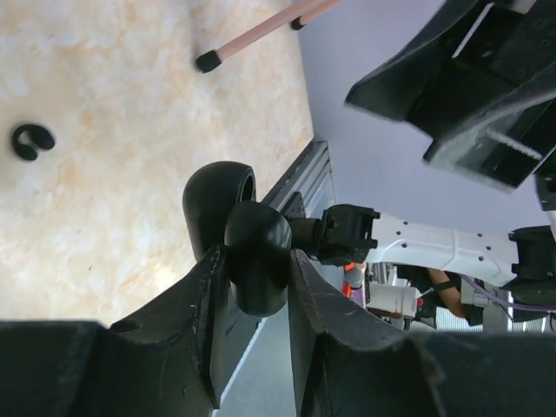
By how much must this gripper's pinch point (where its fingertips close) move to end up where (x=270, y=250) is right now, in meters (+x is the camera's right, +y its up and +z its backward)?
(0.006, 0.005, 0.023)

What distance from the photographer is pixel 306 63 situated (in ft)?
2.534

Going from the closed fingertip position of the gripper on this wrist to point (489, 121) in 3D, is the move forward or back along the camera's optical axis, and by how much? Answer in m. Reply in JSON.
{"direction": "forward", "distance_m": 0.039}

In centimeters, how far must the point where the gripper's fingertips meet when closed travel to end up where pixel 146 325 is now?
7.8

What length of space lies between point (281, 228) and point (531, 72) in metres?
0.163

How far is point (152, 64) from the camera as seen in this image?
356 mm

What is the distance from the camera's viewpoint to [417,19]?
0.668m

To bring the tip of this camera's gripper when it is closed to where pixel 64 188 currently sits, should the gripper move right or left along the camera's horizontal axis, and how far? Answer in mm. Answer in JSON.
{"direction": "left", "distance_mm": 152}

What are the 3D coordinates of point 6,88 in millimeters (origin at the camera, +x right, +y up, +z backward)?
(-178, 79, -233)

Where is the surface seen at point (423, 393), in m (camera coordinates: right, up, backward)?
(0.013, -0.017, -0.035)

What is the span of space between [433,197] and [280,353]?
0.479 m

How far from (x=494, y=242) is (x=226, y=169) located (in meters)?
0.506

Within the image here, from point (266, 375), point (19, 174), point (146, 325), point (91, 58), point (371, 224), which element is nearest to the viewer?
point (146, 325)

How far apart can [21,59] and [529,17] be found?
1.010ft

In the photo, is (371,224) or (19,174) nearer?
(19,174)

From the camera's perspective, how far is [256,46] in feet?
1.818

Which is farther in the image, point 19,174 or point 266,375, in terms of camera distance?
point 266,375

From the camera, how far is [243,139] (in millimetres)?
523

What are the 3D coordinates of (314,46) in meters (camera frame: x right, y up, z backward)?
(0.071, 0.323, -0.751)

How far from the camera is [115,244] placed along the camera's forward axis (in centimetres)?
31.9

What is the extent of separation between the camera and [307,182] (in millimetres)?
760

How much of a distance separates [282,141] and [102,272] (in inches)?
16.20

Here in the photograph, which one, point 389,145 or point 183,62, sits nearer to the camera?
point 183,62

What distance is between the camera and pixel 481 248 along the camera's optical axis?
526mm

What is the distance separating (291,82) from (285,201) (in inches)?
8.71

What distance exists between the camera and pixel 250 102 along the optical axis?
0.539m

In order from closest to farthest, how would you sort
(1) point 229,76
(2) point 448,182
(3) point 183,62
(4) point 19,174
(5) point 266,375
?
(4) point 19,174 → (3) point 183,62 → (1) point 229,76 → (5) point 266,375 → (2) point 448,182
